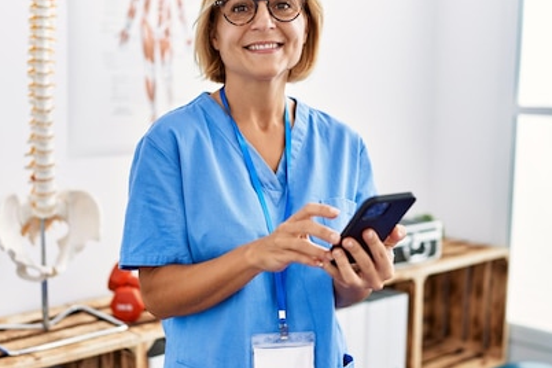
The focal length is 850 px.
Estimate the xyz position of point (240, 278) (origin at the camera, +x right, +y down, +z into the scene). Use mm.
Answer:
(-51, 138, 1244)

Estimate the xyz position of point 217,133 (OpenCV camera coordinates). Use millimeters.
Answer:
(-96, -82, 1397)

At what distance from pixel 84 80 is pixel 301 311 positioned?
1.42 m

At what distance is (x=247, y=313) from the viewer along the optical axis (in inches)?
52.1

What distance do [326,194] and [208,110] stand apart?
0.24 meters

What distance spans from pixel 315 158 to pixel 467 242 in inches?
92.3

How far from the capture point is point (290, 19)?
1.39 m

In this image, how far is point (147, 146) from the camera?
1321 millimetres

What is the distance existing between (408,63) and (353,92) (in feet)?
1.19

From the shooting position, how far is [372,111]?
3.47 meters

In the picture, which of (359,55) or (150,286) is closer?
(150,286)

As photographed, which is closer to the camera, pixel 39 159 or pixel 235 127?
pixel 235 127

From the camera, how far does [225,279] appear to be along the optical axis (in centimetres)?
125

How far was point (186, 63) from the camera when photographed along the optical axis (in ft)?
9.11

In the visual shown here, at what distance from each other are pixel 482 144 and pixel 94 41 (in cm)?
179

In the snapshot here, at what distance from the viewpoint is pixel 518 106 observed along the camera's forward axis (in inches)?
137

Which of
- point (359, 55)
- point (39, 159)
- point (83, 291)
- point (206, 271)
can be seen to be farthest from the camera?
point (359, 55)

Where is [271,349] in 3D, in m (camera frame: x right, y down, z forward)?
(-0.01, 0.25, 1.30)

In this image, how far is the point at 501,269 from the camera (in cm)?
349

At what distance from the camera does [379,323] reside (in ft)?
9.70

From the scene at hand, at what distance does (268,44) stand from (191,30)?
1.44 m

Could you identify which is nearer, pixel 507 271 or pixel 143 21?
pixel 143 21

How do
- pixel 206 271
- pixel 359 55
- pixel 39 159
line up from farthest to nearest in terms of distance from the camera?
pixel 359 55 → pixel 39 159 → pixel 206 271
